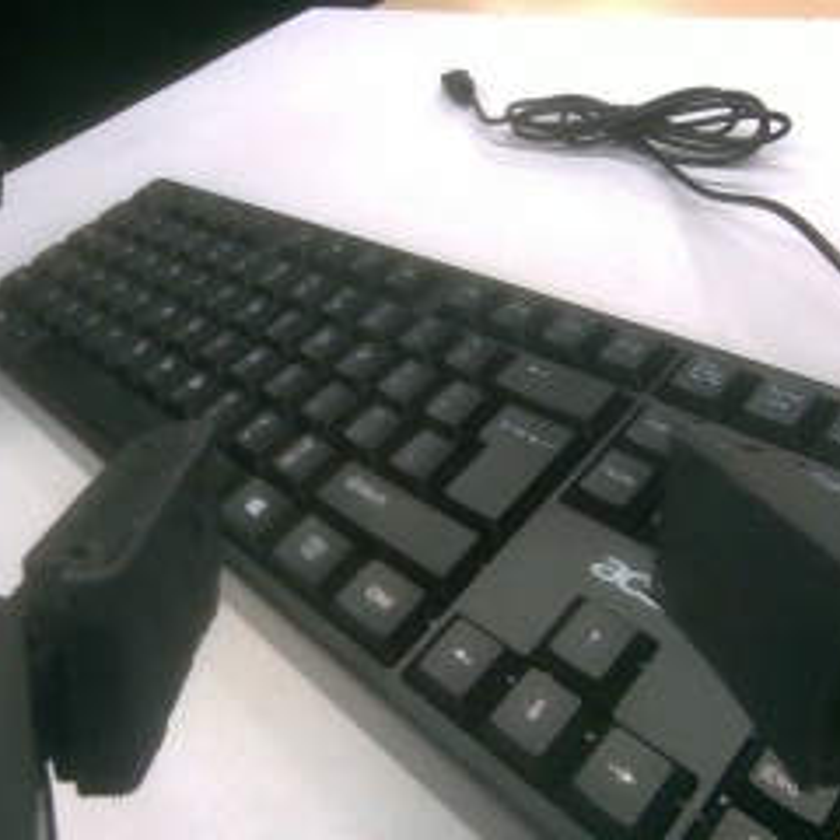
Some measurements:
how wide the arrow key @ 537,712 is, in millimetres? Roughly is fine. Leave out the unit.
14
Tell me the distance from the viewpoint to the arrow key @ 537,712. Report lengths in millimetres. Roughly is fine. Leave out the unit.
144
